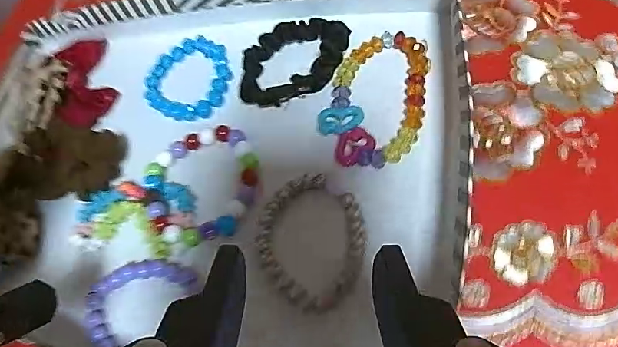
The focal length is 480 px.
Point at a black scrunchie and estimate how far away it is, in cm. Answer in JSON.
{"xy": [332, 34], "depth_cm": 26.9}
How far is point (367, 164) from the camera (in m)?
0.226
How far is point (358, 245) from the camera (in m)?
0.208
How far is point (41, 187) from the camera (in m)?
0.262
